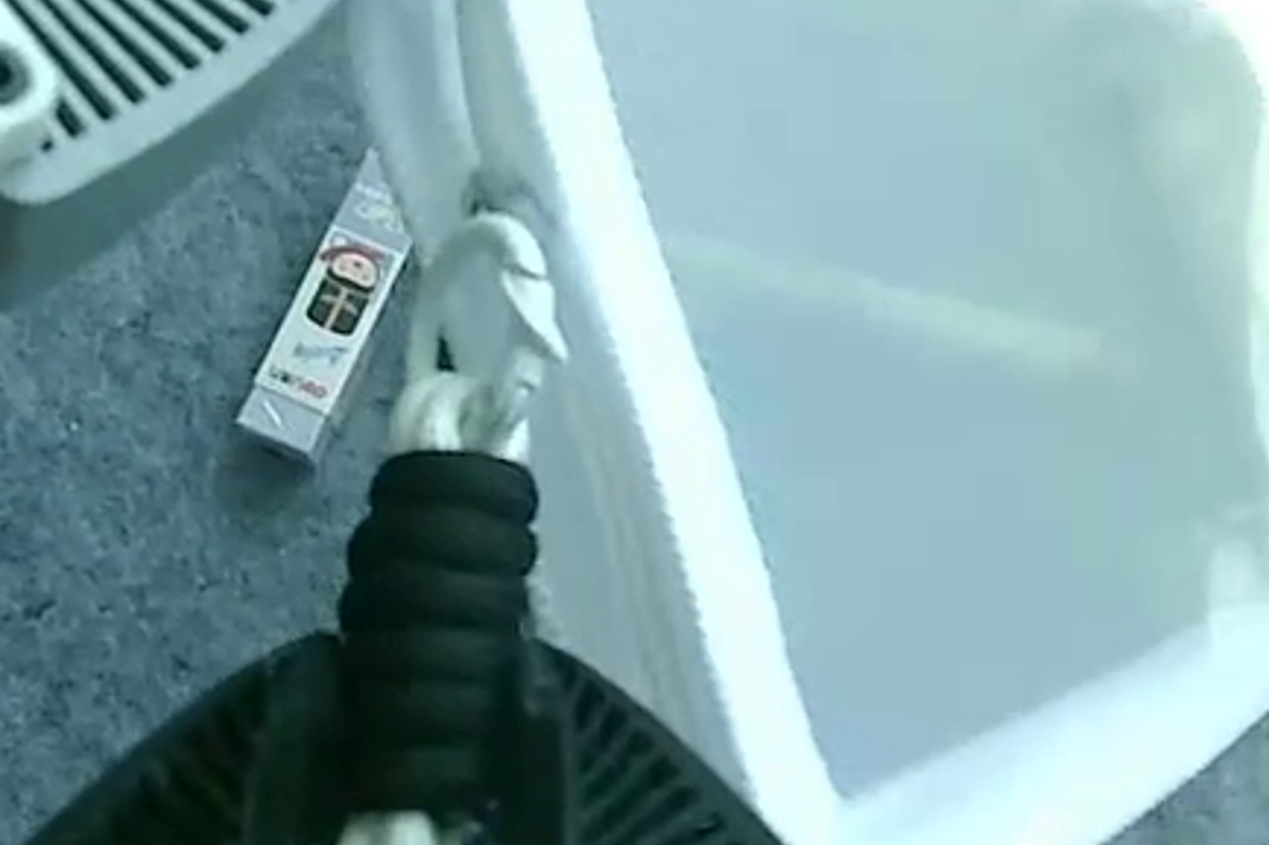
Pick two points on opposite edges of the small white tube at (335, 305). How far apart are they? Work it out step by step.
Physical size ~ 1.6 cm
Endpoints: (299, 288), (375, 325)
Size in the image = sqrt((375 - 299)**2 + (325 - 288)**2) = 85 px
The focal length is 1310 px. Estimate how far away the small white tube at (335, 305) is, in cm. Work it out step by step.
Distance = focal length * physical size / size in the image = 1310 * 1.6 / 85 = 24.7 cm
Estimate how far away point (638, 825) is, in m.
0.102
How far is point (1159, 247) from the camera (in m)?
0.276
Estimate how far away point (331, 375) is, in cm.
24.7
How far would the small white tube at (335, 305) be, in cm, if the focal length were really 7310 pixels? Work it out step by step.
Distance = focal length * physical size / size in the image = 7310 * 1.6 / 85 = 137.6 cm
